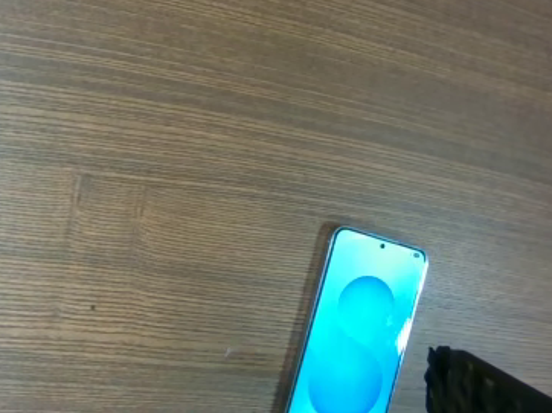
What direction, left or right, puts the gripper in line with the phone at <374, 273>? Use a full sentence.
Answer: To reach the phone at <374, 273>, the hand has to go right.
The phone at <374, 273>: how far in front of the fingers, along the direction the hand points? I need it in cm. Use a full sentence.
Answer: Along the gripper's pointing direction, the phone at <374, 273> lies ahead of the fingertips by 19.2 centimetres.
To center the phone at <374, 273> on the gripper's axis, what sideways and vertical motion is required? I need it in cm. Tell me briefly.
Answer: Go 10.7 centimetres to the right and 11.0 centimetres down.
